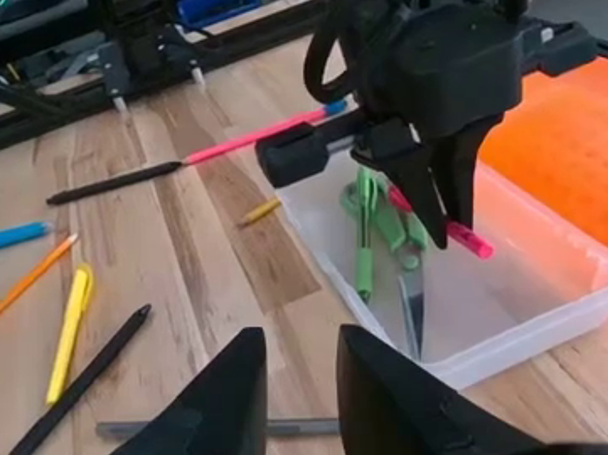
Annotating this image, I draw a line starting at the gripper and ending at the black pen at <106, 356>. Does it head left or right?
left

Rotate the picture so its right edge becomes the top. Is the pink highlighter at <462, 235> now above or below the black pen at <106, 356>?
above

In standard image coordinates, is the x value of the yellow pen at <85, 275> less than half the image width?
yes

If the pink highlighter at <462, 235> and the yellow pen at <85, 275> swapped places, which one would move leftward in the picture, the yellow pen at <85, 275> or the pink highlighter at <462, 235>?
the pink highlighter

